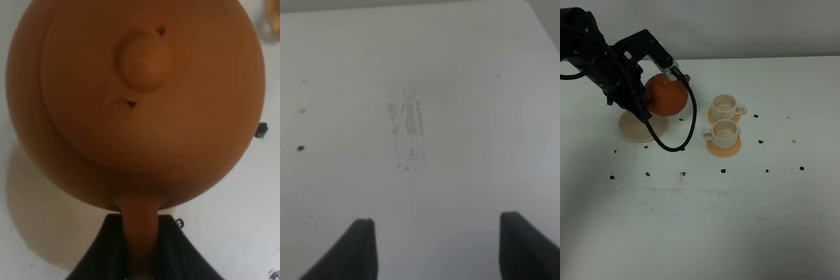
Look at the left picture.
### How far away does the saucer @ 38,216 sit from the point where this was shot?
It's 23.8 centimetres away.

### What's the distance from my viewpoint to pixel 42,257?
Its depth is about 23.8 centimetres.

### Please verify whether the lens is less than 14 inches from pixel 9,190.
yes

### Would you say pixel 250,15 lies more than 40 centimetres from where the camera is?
no

